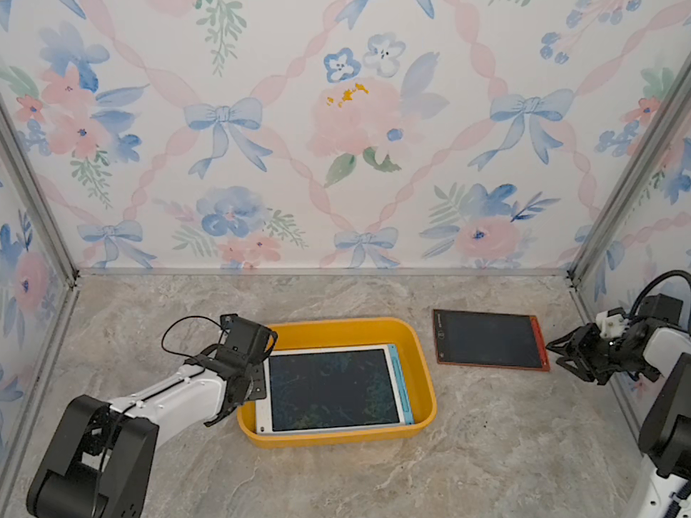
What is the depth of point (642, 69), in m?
0.91
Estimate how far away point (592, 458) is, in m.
0.94
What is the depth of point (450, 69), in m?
0.91
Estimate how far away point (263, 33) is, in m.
0.87
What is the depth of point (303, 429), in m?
0.95
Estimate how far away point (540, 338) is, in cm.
111.1
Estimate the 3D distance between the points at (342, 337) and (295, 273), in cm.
21.9
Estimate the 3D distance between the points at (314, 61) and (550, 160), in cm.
50.8
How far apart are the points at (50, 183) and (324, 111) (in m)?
0.57
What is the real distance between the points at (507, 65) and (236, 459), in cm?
82.6
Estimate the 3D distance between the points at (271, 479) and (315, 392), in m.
0.18
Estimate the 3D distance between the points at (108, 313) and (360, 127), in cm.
64.9
